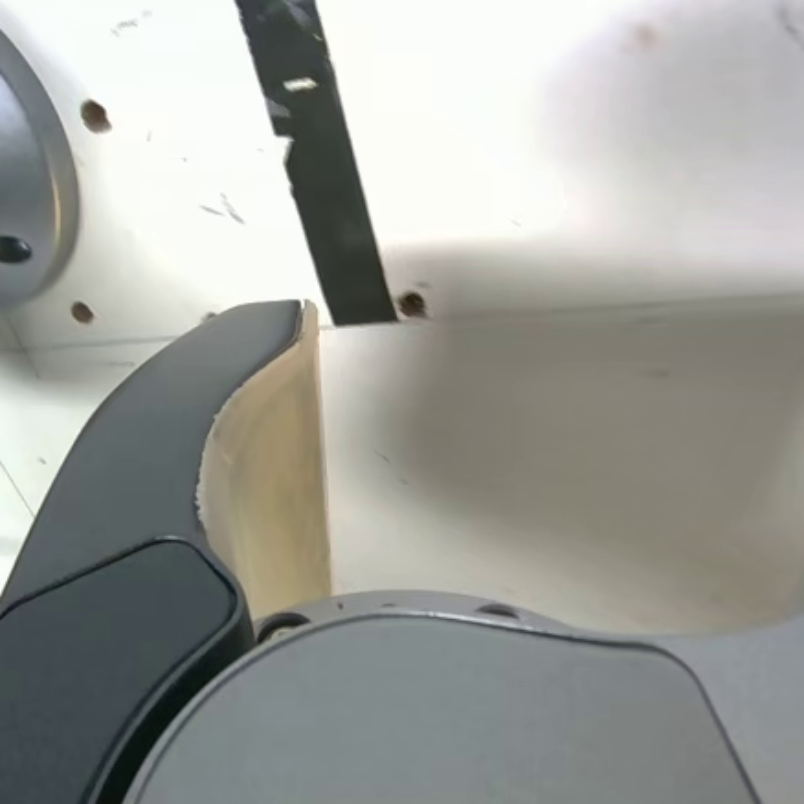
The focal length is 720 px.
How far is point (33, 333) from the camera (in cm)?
26.1
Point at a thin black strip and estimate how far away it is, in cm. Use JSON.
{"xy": [312, 136], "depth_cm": 18.5}
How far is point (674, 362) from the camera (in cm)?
18.7
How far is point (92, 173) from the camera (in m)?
0.214
